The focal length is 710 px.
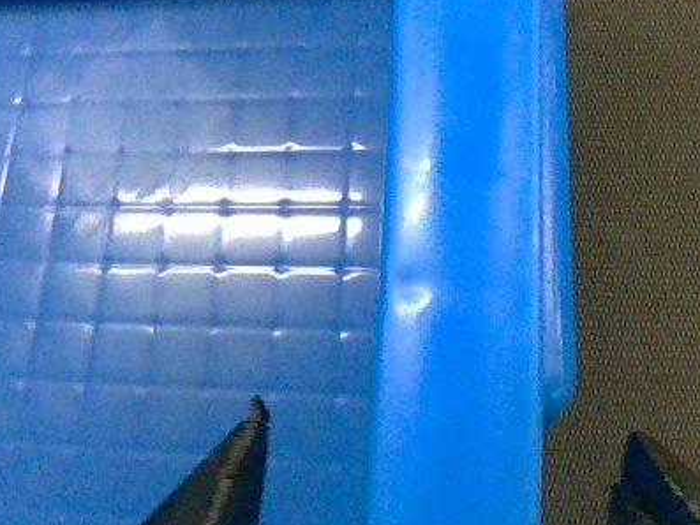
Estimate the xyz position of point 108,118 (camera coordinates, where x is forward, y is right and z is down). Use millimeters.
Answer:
(259, -88, -53)

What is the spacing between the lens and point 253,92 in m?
0.254

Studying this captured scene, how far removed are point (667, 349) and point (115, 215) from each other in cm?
19.1

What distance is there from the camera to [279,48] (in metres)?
0.257

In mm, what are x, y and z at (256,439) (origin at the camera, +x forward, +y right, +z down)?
(78, -10, 20)

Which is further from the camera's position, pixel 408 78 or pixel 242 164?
pixel 242 164

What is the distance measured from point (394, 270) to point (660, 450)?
41mm

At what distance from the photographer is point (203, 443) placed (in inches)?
8.71

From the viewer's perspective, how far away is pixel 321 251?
0.769 feet

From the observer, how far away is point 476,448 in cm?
7.1

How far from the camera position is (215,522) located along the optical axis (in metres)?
0.076

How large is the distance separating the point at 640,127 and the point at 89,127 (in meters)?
0.199

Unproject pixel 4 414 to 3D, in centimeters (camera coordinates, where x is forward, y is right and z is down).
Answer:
(23.3, -11.4, 5.0)

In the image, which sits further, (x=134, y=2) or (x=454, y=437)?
(x=134, y=2)

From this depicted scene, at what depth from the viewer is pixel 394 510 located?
7.1 cm

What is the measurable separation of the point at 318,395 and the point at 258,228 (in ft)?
0.199

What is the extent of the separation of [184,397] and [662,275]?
161 millimetres

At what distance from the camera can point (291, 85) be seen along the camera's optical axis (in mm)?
253

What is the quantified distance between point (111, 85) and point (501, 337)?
23.0 cm

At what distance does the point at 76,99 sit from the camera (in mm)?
263
